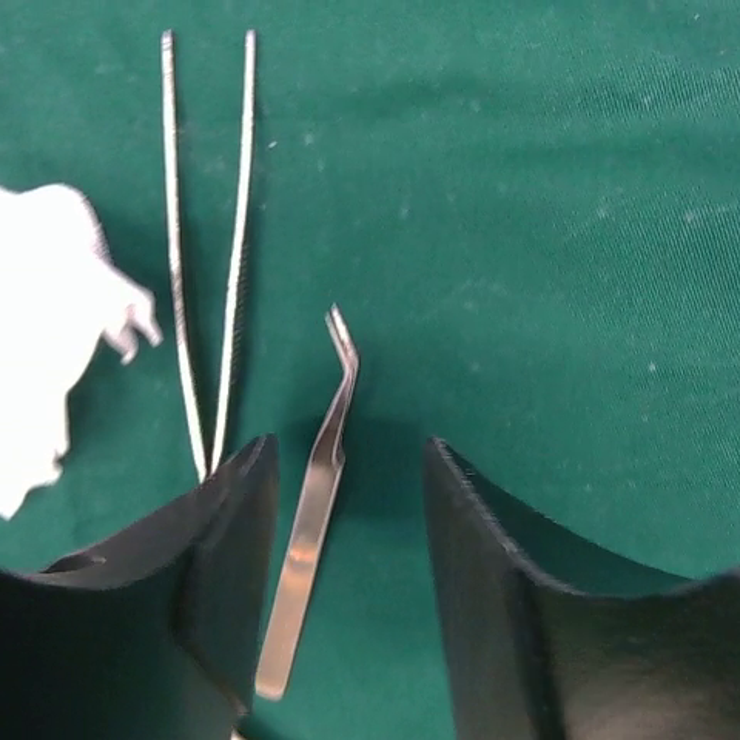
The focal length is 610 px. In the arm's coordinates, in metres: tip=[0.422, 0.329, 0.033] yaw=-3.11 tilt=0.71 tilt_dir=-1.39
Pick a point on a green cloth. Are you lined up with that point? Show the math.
Green cloth: pixel (560, 208)
Spot straight below the gripper: (354, 441)
Offset right in the picture: about 0.049 m
Offset up in the picture: about 0.057 m
Picture right, in the arm's axes = (cos(yaw), sin(yaw)) = (cos(-3.11), sin(-3.11)) = (-1.000, -0.032)
Picture up, in the arm's axes = (-sin(yaw), cos(yaw)) = (0.032, -1.000)
Move = offset right * picture right + offset up * picture up = 0.049 * (-1.000, -0.032) + 0.057 * (0.032, -1.000) = (-0.047, -0.059) m
Target = tip + move = (0.422, 0.329) + (-0.047, -0.059) = (0.375, 0.270) m
Distance to move = sqrt((-0.047)^2 + (-0.059)^2) = 0.075 m
Lined up (within 0.02 m)? 0.075 >= 0.02, so no
